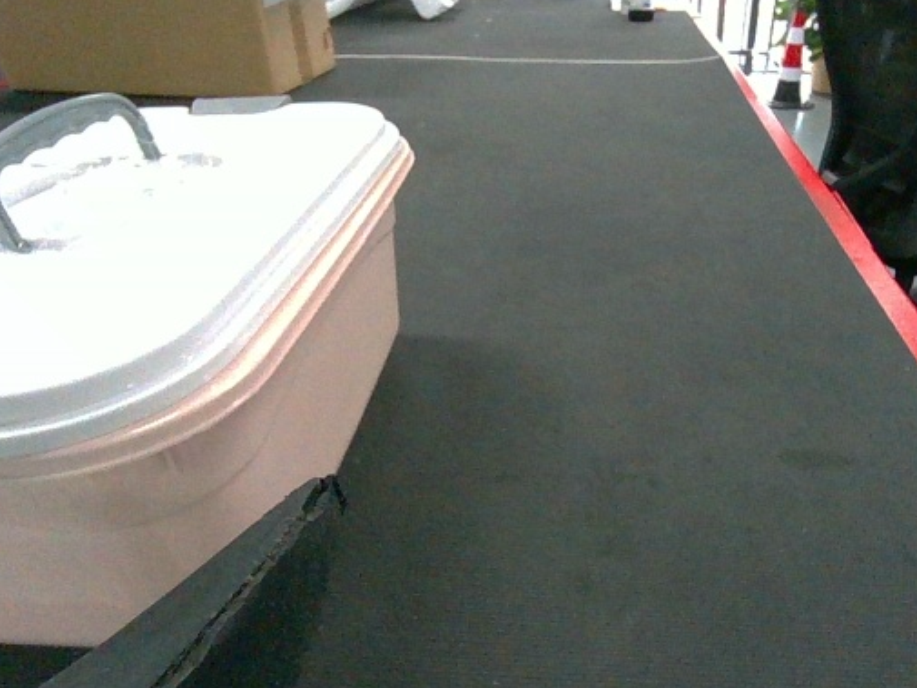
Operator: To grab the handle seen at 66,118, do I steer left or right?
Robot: Left.
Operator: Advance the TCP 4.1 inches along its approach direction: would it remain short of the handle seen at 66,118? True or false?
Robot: True.
